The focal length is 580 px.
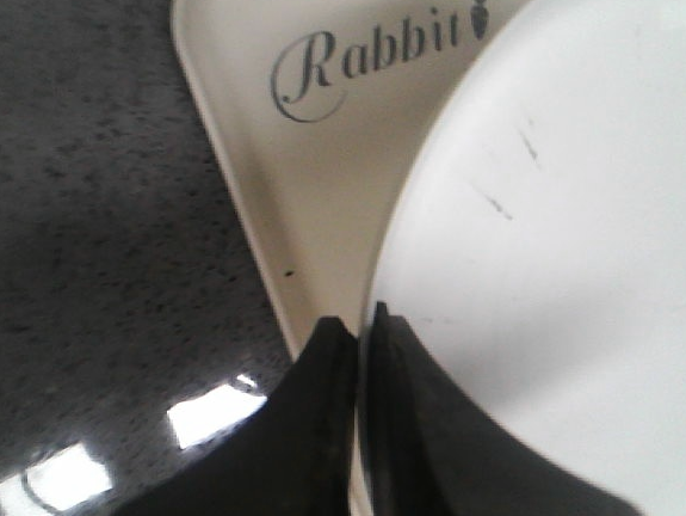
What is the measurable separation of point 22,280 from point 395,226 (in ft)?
0.418

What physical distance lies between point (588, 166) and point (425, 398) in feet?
0.268

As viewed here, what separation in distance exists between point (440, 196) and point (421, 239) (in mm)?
10

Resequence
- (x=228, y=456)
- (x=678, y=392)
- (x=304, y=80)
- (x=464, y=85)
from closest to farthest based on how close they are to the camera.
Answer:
1. (x=228, y=456)
2. (x=464, y=85)
3. (x=678, y=392)
4. (x=304, y=80)

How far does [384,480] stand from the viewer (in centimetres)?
9.6

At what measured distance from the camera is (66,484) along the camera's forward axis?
0.630 feet

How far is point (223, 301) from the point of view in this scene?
20.6 centimetres

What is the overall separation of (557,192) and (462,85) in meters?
0.037

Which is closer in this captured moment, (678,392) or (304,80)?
(678,392)

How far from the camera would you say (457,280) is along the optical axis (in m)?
0.133

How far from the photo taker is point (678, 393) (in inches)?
6.56

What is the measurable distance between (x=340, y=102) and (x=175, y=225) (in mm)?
76

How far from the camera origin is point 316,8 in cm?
21.7

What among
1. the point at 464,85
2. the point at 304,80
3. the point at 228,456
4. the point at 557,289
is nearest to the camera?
the point at 228,456

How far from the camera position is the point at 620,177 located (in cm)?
14.2

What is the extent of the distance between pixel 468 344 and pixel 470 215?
31 mm

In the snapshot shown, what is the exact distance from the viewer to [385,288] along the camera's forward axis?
0.127 m

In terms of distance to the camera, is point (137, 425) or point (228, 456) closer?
point (228, 456)

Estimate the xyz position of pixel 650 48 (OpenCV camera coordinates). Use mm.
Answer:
(73, -50, 136)

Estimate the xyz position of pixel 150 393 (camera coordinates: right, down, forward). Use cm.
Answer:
(-6.3, 4.4, 19.9)

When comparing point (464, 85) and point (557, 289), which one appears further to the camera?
point (557, 289)

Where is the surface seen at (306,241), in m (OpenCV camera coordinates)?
(-0.014, -0.006, 0.214)

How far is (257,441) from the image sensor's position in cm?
7.5
